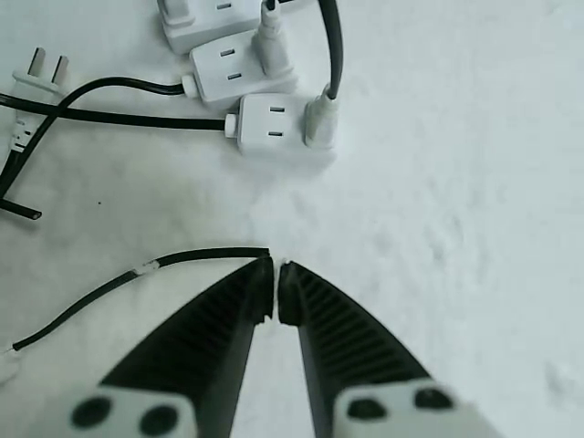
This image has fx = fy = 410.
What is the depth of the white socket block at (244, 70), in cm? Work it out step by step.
Real size ≈ 2.9 cm
Edge pixels: (235, 35), (250, 93)
Size in the image = √((250 - 235)² + (93 - 35)²) = 60 px
Depth = focal length · real size / size in the image = 410 · 2.9 / 60 = 19.8 cm
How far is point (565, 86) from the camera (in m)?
0.21
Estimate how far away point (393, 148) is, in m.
0.21
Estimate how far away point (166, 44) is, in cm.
21.8
